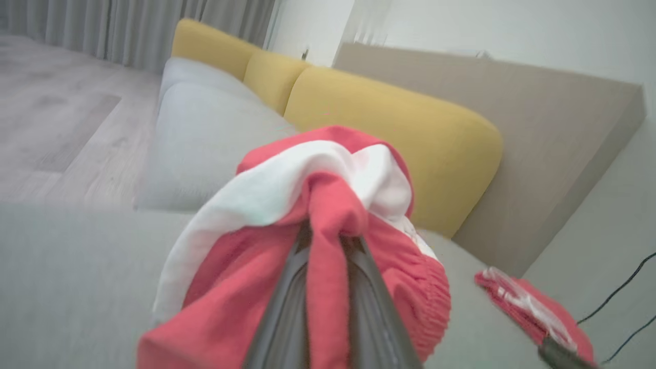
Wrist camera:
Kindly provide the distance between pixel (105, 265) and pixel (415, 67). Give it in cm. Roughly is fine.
127

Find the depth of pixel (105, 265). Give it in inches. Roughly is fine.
8

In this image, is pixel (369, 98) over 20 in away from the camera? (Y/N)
Y

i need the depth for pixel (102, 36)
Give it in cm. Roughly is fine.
242

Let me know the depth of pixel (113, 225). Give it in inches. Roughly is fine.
10

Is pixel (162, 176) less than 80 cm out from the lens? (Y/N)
Y

